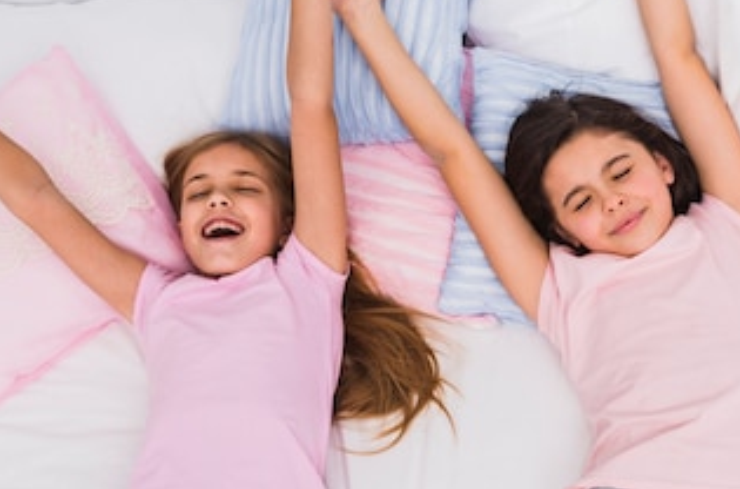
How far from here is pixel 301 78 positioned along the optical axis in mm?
1720

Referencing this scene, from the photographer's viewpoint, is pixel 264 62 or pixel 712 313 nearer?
pixel 712 313

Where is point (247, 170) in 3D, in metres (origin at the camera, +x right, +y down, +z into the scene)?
(-0.16, -0.10, 1.75)

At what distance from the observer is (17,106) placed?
1900mm

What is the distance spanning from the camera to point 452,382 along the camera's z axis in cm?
169

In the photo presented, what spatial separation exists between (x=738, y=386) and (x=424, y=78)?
580 millimetres

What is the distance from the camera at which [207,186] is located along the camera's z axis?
173cm

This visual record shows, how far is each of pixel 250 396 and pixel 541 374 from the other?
37cm

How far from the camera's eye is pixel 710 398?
1.50 metres

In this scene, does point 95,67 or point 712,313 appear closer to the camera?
point 712,313

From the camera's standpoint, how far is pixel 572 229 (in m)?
1.64

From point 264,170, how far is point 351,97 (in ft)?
0.57

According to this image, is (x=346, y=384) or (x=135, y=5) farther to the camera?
(x=135, y=5)

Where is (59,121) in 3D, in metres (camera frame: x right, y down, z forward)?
(-0.44, -0.17, 1.89)

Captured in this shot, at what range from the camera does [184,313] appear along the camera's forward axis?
5.60 feet

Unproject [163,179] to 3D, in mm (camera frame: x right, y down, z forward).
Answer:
(-297, -92, 1915)

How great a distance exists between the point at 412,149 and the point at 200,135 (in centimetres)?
32

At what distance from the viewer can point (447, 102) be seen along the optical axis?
1803mm

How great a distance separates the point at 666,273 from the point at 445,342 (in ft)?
1.01

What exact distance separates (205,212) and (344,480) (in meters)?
0.39

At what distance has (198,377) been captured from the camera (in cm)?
163
